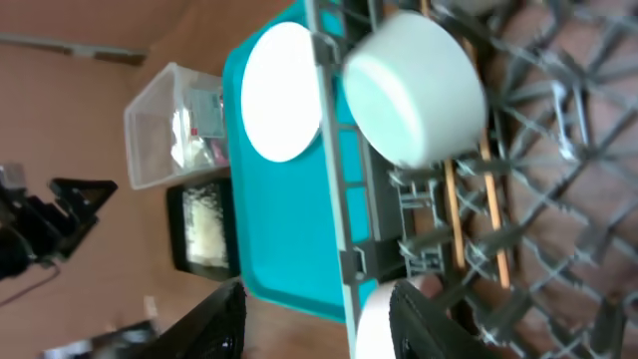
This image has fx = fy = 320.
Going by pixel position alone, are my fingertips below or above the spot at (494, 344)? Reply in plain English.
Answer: The fingertips appear above the spot at (494, 344) in the photo.
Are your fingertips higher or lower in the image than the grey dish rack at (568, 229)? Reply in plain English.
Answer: The fingertips are lower in the image.
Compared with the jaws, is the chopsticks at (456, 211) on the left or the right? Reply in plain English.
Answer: The lateral correction needed for the chopsticks at (456, 211) is to the right.
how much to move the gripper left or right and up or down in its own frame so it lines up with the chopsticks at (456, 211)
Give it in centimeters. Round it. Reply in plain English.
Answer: In the gripper's own frame, pointing the fingers straight at the chopsticks at (456, 211) calls for a shift of 12 cm right and 7 cm down.
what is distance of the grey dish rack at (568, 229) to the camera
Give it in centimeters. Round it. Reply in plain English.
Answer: From the lens, the grey dish rack at (568, 229) is about 23 cm away.
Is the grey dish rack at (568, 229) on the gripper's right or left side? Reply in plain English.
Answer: To center on the grey dish rack at (568, 229), the arm must translate right.
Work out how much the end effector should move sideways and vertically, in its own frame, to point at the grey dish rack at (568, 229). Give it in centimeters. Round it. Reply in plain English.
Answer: The sideways and vertical offset from the gripper's axis to the grey dish rack at (568, 229) is 18 cm right and 6 cm down.
